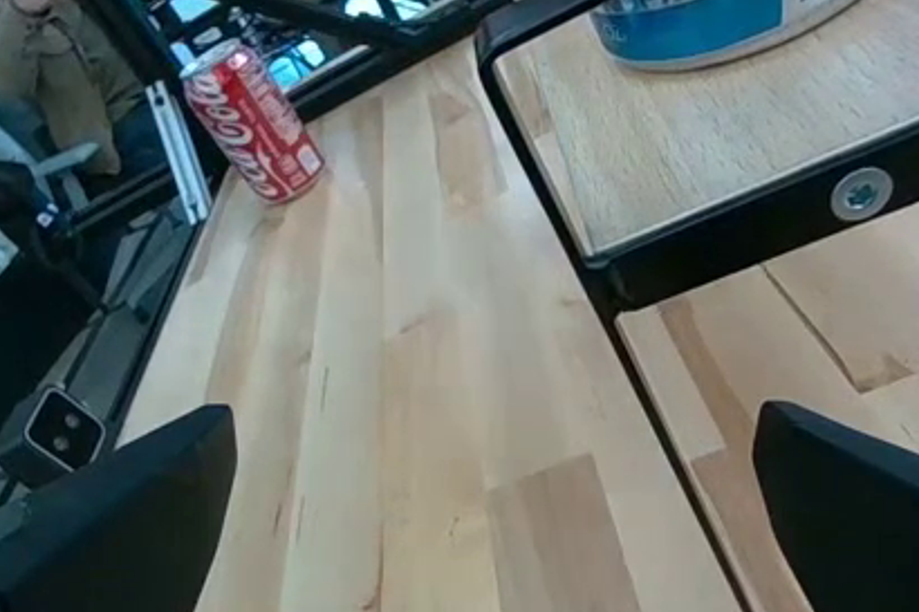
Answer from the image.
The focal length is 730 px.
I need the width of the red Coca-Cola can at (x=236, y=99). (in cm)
~6.4 centimetres
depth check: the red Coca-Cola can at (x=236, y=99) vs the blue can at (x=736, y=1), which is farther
the red Coca-Cola can
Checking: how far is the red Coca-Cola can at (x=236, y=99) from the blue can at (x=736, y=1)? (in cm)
~49.6 centimetres
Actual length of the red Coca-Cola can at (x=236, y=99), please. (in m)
~0.125 metres
